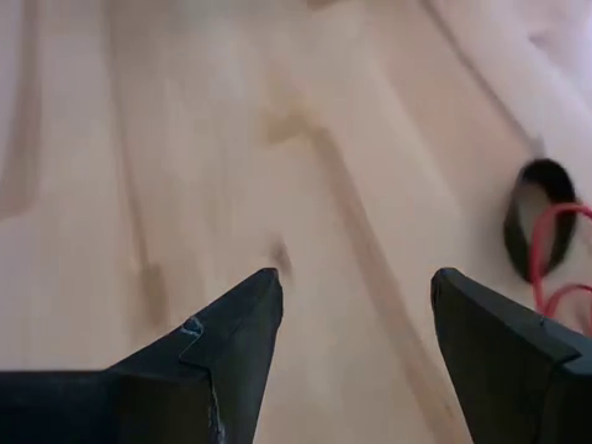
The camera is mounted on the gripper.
farther from camera: point 403,236 or point 82,220? Use a full sentence.
=> Comparing point 82,220 and point 403,236, the more distant object is point 82,220.
Compared with point 366,146, is point 561,411 closer to the camera?
=> yep
How much more remote from the camera is point 88,178 than point 324,390? Use a full sentence.
=> From the viewpoint, point 88,178 is farther than point 324,390 by approximately 0.08m.
I want to know how far point 188,116 is from the camera. Use a full sentence.
=> The distance between the lens and point 188,116 is 0.25m.
